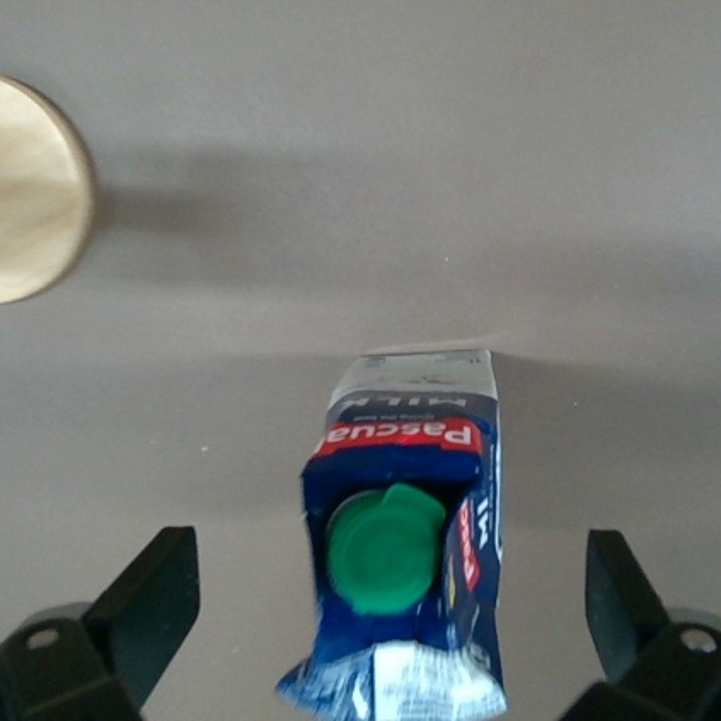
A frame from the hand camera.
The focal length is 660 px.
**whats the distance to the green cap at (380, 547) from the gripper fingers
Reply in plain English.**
Distance from the fingertips to the green cap at (380, 547): 0.5 inches.

